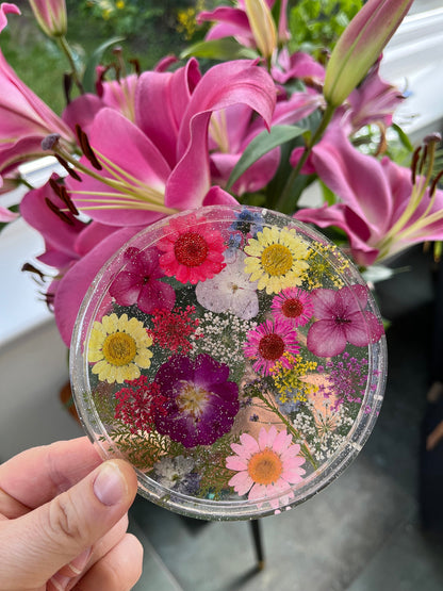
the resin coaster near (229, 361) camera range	23.1 cm.
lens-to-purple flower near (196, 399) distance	23.2 cm.
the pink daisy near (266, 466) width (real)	2.5 cm.
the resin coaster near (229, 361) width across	9.9 cm.
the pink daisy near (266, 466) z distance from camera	23.8 cm.
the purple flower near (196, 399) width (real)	2.7 cm.
